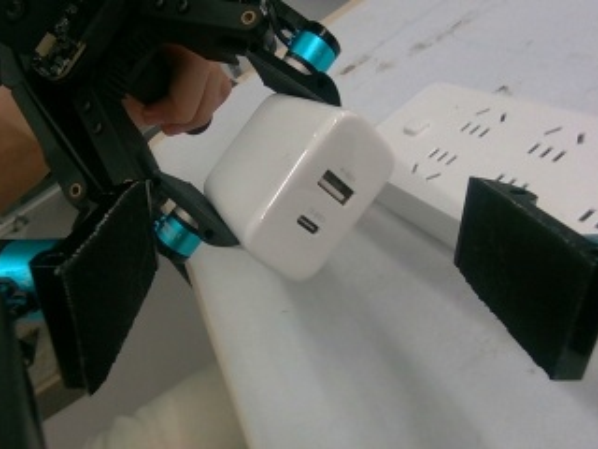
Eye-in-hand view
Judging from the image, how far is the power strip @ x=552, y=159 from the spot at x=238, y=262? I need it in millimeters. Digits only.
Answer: 196
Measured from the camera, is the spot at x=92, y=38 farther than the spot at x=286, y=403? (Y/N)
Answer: N
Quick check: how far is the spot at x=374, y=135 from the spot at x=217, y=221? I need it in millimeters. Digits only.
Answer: 56
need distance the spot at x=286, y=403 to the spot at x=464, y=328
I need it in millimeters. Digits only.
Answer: 93
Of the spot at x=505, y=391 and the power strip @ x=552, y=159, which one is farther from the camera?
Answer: power strip @ x=552, y=159
